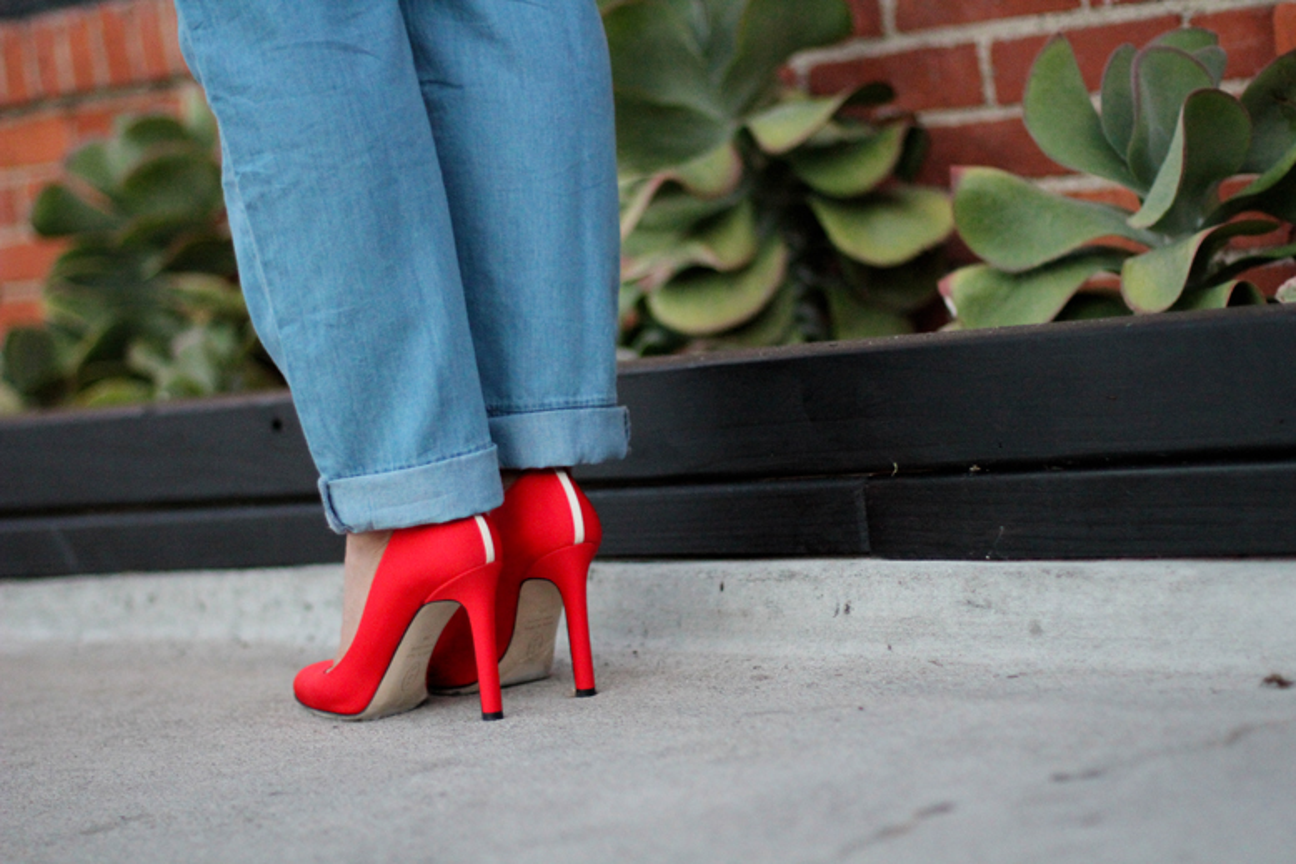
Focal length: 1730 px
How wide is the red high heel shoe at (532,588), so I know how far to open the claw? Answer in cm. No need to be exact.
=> Maybe 8 cm.
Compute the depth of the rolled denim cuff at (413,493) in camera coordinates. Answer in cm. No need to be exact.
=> The depth is 130 cm.
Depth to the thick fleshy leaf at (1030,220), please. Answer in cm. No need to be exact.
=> Estimated at 154 cm.
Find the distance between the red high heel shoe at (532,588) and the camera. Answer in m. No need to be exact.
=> Close to 1.42 m.
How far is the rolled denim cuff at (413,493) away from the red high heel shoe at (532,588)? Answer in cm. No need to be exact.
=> Around 17 cm.
